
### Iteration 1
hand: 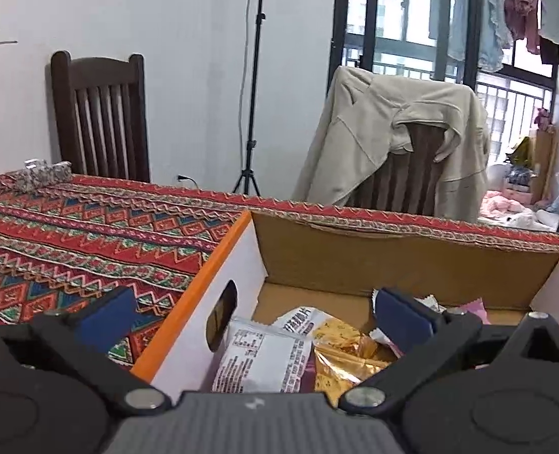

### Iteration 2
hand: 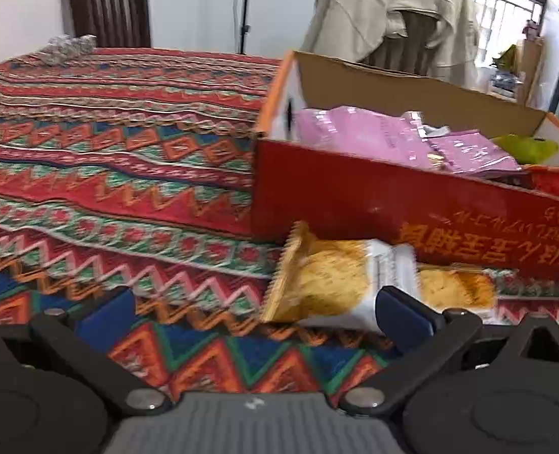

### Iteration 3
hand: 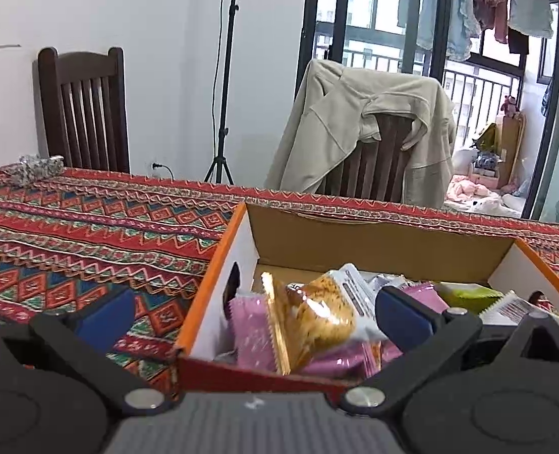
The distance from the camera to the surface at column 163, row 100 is 148 centimeters.
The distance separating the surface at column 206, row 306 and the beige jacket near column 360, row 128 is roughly 97 centimeters.
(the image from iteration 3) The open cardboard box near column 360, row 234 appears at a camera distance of 39 centimeters.
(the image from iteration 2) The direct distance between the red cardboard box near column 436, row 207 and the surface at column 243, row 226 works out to 12 centimeters.
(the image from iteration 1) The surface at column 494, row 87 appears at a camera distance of 312 centimeters.
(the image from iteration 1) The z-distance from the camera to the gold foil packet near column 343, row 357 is 21 centimeters.
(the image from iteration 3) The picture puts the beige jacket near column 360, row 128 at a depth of 109 centimeters.
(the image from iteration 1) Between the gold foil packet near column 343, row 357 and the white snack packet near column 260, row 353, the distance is 5 centimeters.
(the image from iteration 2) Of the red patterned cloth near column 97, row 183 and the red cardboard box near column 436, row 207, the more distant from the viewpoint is the red patterned cloth.
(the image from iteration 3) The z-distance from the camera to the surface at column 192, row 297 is 34 centimeters.
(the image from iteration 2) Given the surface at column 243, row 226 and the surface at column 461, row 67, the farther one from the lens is the surface at column 461, row 67.
